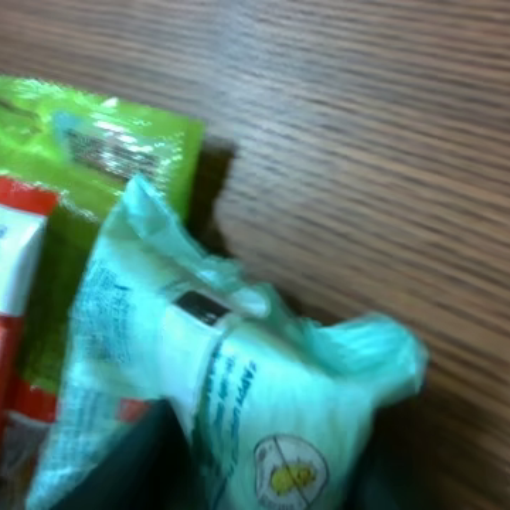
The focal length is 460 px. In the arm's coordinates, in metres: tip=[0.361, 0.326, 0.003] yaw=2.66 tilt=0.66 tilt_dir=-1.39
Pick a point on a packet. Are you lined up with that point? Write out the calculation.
Packet: at (276, 383)
Where the gripper would land, going straight down: (251, 422)
Gap right in the image ≈ 0.015 m
Gap up in the image ≈ 0.013 m
Image right, in the arm's axes = (cos(yaw), sin(yaw)) = (cos(2.66), sin(2.66)) = (-0.886, 0.463)
Image up, in the arm's axes = (-sin(yaw), cos(yaw)) = (-0.463, -0.886)
Move = gap right × image right + gap up × image up = 0.015 × (-0.886, 0.463) + 0.013 × (-0.463, -0.886) = (-0.019, -0.005) m
Goal = tip + move = (0.361, 0.326) + (-0.019, -0.005) = (0.342, 0.321) m
Length of the move = √((-0.019)² + (-0.005)²) = 0.01965 m
Lined up (within 0.02 m)? 0.01965 < 0.02, so yes
